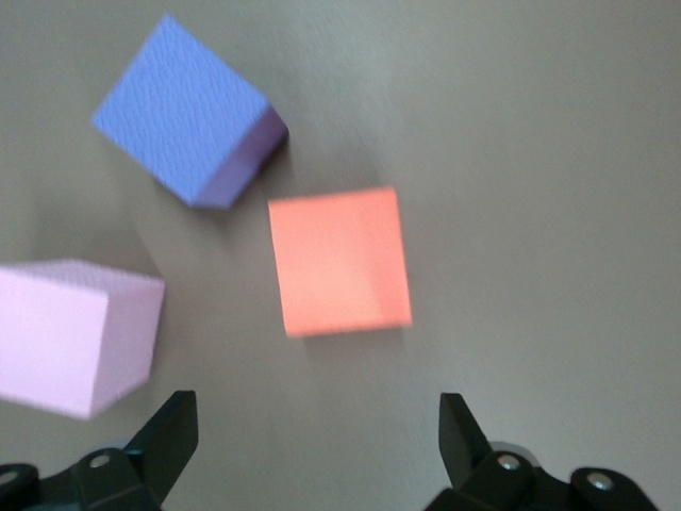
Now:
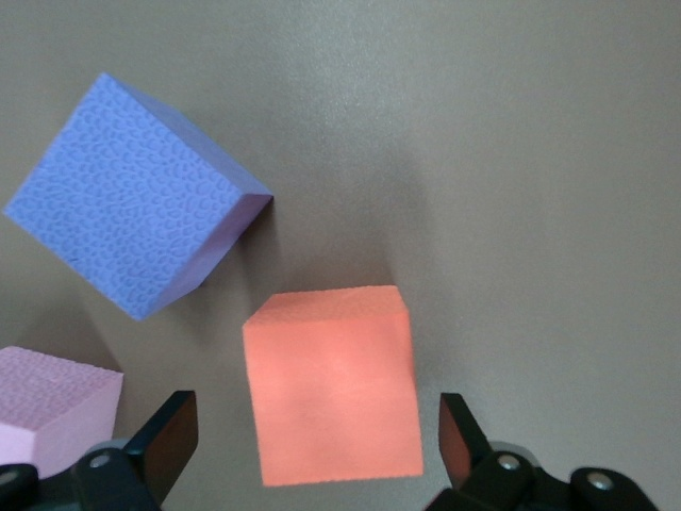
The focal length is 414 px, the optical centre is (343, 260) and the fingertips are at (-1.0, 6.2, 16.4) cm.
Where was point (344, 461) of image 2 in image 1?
[349, 312]
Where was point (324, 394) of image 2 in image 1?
[333, 257]
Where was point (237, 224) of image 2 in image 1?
[262, 142]
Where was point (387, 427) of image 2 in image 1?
[383, 283]
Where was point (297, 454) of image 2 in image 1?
[312, 306]
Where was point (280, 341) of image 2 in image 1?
[299, 217]
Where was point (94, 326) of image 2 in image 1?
[141, 241]
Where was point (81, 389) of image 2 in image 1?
[133, 284]
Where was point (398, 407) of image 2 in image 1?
[391, 266]
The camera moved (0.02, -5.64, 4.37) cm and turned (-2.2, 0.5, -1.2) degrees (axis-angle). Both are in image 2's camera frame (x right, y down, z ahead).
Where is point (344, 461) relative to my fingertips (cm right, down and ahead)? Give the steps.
Same point in image 1: (349, 312)
Lens distortion: small
Without the rotation = (349, 312) rotated by (2.2, -0.5, 1.2) degrees = (344, 296)
Parallax in y = 296 - 461 = -165 px
Pixels from centre = 296 - 260 = 36 px
Depth = (focal length × move down - pixels from centre × move ahead) / parallax = (414 × (-5.64) - 36 × 4.37) / (-165) = (-2334.96 - 157.32) / (-165) = -2492.28 / (-165) = 15.1 cm
Right of the camera = (x - centre x) × depth / focal length = (344 - 343) × 15.1 / 414 = 0.0 cm
Down from the camera = (y - centre y) × depth / focal length = (461 - 260) × 15.1 / 414 = 7.3 cm
From the fingertips = (right, down, depth) - fingertips = (0.0, 7.3, 15.1) - (-1.0, 6.2, 16.4) = (1.0, 1.1, -1.3) cm
Is that point where the fingertips would close? maybe
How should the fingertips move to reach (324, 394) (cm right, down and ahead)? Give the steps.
Same point in image 1: (333, 257)
Lens distortion: small
Without the rotation = (333, 257) rotated by (2.2, -0.5, 1.2) degrees = (330, 241)
Parallax in y = 241 - 394 = -153 px
Pixels from centre = 241 - 260 = -19 px
Depth = (focal length × move down - pixels from centre × move ahead) / parallax = (414 × (-5.64) - (-19) × 4.37) / (-153) = (-2334.96 - (-83.03)) / (-153) = -2251.93 / (-153) = 14.7 cm
Right of the camera = (x - centre x) × depth / focal length = (324 - 343) × 14.7 / 414 = -0.7 cm
Down from the camera = (y - centre y) × depth / focal length = (394 - 260) × 14.7 / 414 = 4.8 cm
From the fingertips = (right, down, depth) - fingertips = (-0.7, 4.8, 14.7) - (-1.0, 6.2, 16.4) = (0.3, -1.4, -1.7) cm
Is that point where the fingertips would close? maybe
